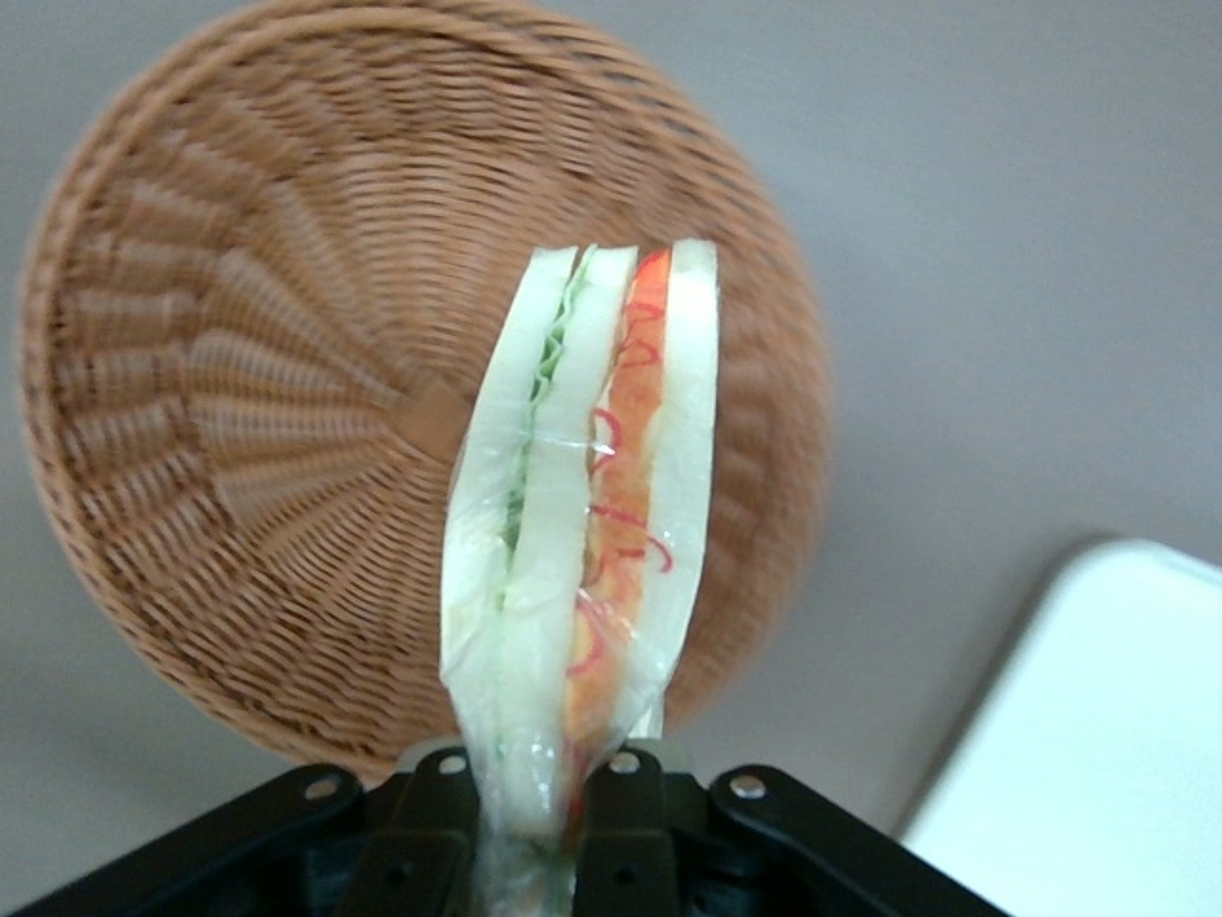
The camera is 0.310 metres above the table.
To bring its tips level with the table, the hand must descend 0.165 metres.
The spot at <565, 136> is 0.030 metres above the table.
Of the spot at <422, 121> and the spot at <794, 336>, the spot at <794, 336> is higher.
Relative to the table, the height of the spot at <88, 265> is 0.049 metres.
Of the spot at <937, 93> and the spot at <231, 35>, the spot at <937, 93> is lower.
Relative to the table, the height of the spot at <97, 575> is 0.056 metres.
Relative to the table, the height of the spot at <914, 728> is 0.000 metres.
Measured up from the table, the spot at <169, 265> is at 0.027 metres.
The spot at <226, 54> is 0.059 metres above the table.
